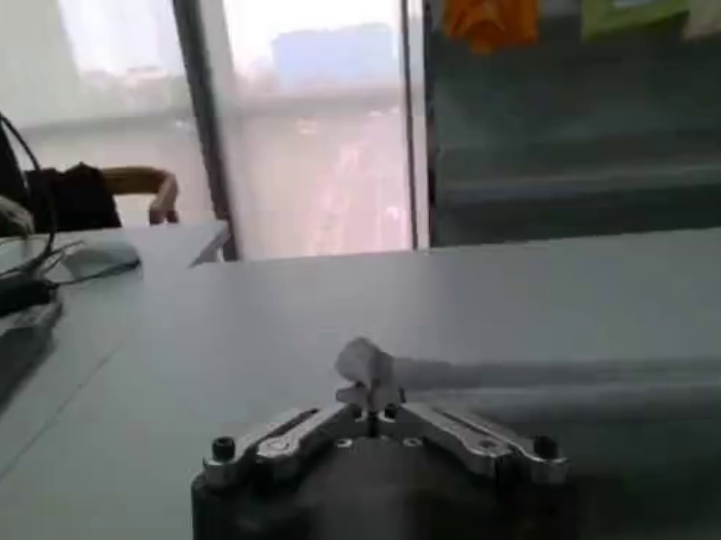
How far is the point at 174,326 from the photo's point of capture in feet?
1.575

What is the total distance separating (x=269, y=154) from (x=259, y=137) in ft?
0.225

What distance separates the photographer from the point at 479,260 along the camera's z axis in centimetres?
56.3

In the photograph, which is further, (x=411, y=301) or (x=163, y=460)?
(x=411, y=301)

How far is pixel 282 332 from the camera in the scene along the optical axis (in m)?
0.449

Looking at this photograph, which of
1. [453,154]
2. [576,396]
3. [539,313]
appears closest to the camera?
[576,396]

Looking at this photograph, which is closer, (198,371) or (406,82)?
(198,371)

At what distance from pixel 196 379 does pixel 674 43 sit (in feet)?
4.959

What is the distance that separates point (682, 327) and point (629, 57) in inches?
47.82

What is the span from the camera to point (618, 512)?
0.246 metres

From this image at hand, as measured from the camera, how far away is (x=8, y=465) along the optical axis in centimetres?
31.2

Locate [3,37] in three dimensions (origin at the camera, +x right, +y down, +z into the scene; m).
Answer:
(-1.221, -0.796, 1.600)

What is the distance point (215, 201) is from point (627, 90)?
135.3cm

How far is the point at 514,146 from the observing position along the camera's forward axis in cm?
141.3

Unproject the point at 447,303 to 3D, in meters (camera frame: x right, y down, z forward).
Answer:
(0.084, 0.032, 0.477)

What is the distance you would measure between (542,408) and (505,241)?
1.244 m

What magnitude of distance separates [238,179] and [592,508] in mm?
1655

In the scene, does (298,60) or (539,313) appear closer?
(539,313)

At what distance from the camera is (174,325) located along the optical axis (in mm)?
480

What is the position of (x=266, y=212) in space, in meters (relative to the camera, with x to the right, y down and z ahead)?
(-0.350, -0.214, 1.783)

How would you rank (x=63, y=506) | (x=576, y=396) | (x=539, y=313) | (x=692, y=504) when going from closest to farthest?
(x=692, y=504)
(x=63, y=506)
(x=576, y=396)
(x=539, y=313)

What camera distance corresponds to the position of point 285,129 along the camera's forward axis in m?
1.664

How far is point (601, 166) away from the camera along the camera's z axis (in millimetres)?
1143
